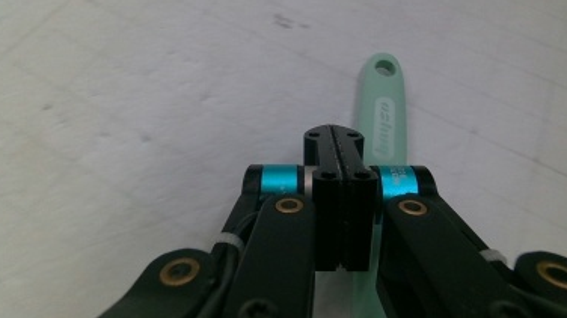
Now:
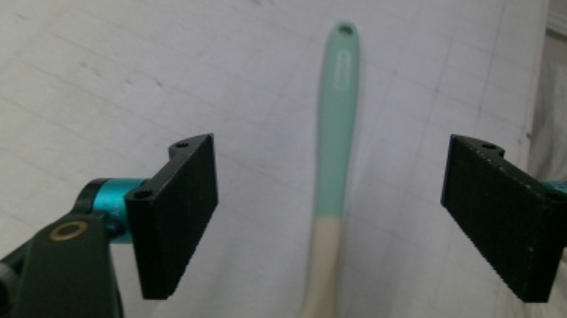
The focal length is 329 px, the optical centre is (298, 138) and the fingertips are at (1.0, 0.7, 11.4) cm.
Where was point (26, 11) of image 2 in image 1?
out of view
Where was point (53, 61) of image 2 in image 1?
[7, 100]
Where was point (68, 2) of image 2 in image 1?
[40, 20]
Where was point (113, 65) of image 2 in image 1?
[87, 109]
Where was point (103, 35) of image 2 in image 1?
[79, 66]
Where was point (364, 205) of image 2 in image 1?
out of view
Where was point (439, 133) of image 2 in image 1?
[546, 227]
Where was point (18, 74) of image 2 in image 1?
out of view
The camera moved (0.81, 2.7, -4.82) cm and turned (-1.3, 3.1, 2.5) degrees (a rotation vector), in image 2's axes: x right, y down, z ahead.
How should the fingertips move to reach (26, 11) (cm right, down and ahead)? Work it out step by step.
Same point in image 1: out of view, so can't triangulate
Depth by eye ≈ 17.3 cm
Right of the camera ≈ -14.5 cm
Down from the camera ≈ -6.8 cm
Offset = (right, down, depth) - fingertips = (-14.5, -6.8, 17.3) - (1.0, 0.7, 11.4) = (-15.5, -7.5, 5.9) cm
Between the fingers? no
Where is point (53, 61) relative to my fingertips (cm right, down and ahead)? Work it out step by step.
Same point in image 1: (7, 100)
Lens distortion: small
Without the rotation = (7, 100) rotated by (1.3, -3.1, -2.5) degrees = (-29, 104)
Parallax in x = -29 - 53 = -82 px
Pixels from centre = -29 - 298 = -327 px
Depth = (focal length × move right - pixels from centre × move ahead) / parallax = (329 × 0.81 - (-327) × (-4.82)) / (-82) = (266.49 - 1576.14) / (-82) = -1309.65 / (-82) = 16.0 cm
Right of the camera ≈ -12.1 cm
Down from the camera ≈ -3.8 cm
Offset = (right, down, depth) - fingertips = (-12.1, -3.8, 16.0) - (1.0, 0.7, 11.4) = (-13.1, -4.5, 4.6) cm
Between the fingers? no
